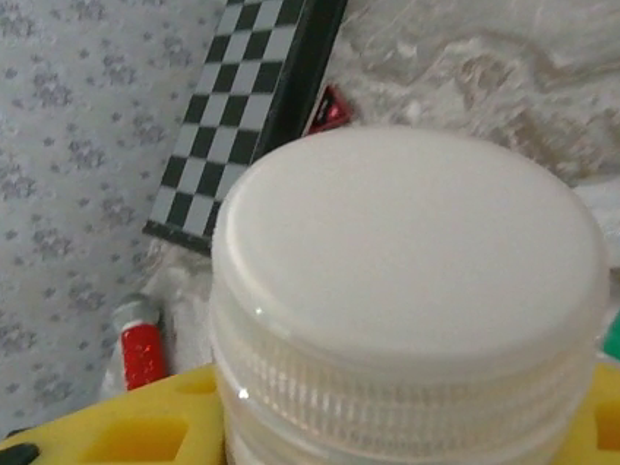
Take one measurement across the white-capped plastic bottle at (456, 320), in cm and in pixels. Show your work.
Real size ≈ 3.8 cm
Opposite edges: (211, 320), (600, 320)
Size in the image = 600 - 211 = 389 px
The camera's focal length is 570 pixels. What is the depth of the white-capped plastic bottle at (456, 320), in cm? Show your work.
Depth = focal length · real size / size in the image = 570 · 3.8 / 389 = 5.6 cm
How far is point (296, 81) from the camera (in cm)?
59.4
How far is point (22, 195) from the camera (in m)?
0.67
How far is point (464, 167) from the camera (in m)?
0.07
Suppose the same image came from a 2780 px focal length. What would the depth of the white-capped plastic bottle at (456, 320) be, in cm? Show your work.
Depth = focal length · real size / size in the image = 2780 · 3.8 / 389 = 27.2 cm
